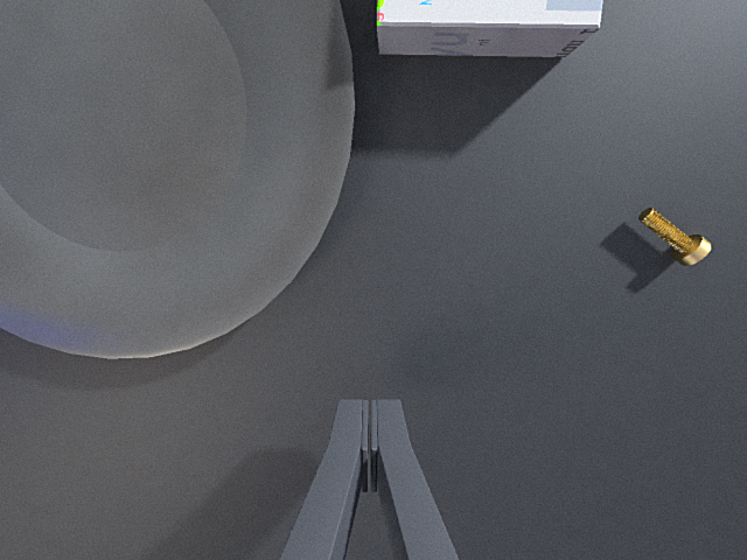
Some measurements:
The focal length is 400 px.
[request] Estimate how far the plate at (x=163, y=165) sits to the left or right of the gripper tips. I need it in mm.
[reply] 78 mm left
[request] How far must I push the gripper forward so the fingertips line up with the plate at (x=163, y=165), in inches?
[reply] approximately 1.8 in
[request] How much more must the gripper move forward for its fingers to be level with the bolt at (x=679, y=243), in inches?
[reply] approximately 1.0 in
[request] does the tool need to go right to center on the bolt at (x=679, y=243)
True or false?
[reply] true
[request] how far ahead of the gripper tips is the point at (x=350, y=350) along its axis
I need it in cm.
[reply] approximately 2.8 cm
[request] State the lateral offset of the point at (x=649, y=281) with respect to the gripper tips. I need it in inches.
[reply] 4.3 in right
